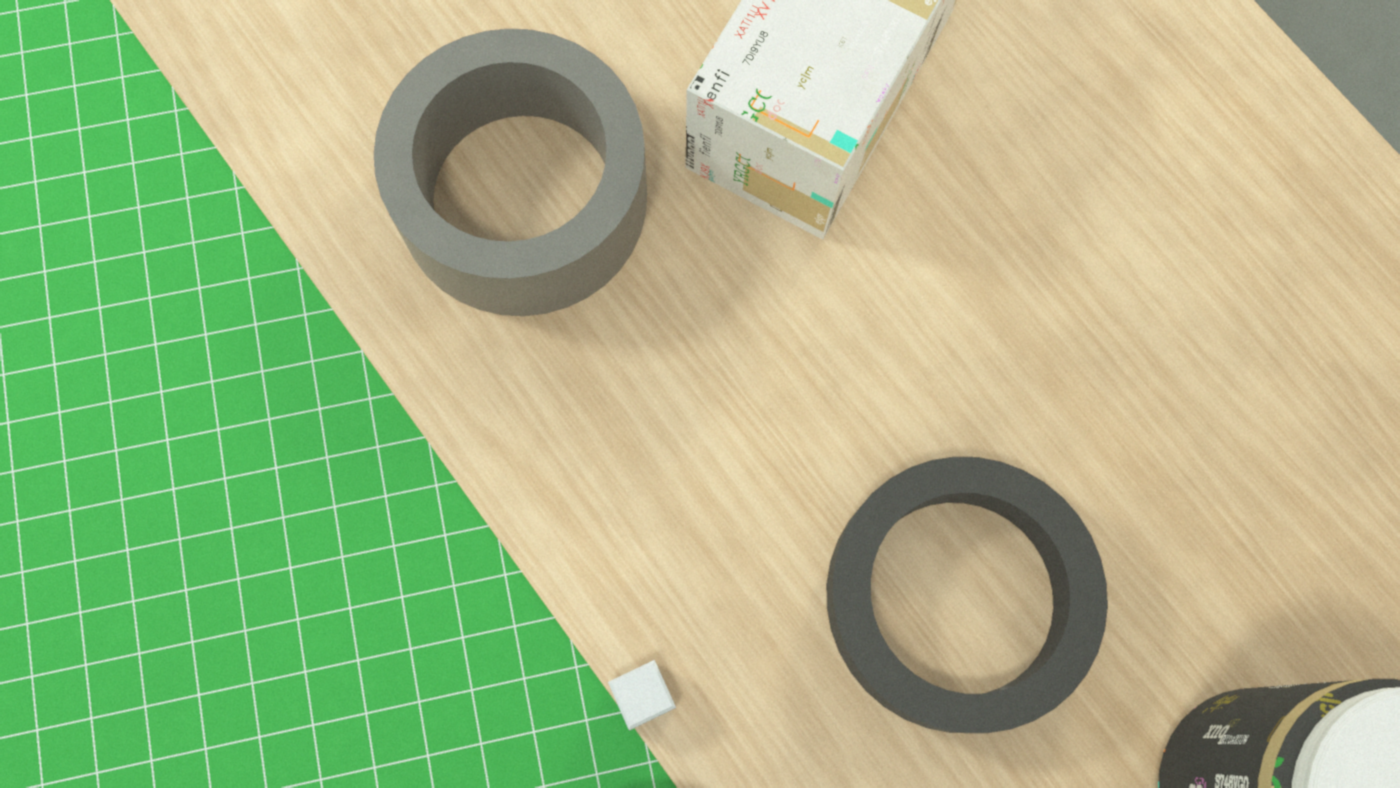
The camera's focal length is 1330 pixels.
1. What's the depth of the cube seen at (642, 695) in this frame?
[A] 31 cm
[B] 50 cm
[B]
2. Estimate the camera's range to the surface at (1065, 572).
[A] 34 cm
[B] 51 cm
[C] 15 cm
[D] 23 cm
[B]
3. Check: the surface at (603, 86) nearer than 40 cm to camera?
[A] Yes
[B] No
[B]
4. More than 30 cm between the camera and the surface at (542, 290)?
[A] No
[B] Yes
[B]
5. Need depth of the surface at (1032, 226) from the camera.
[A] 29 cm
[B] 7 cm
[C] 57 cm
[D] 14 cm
[C]
